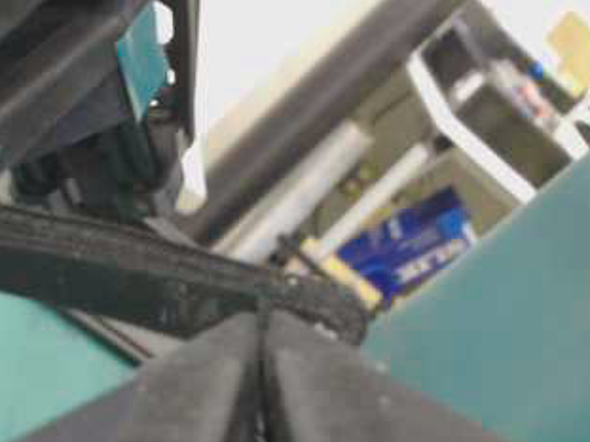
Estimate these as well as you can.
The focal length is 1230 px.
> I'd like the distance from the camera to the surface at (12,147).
It's 0.269 m away.
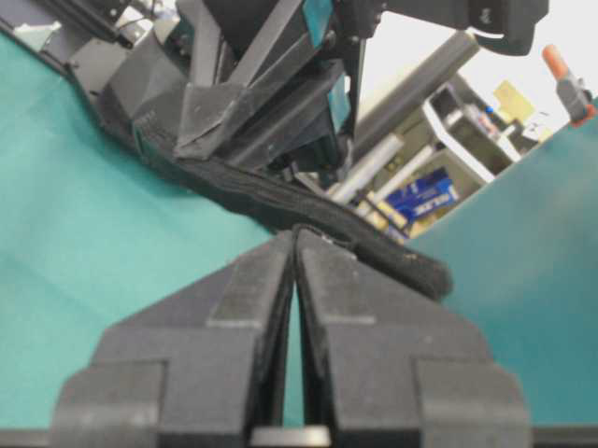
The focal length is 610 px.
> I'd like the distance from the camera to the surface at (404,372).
It's 0.079 m away.
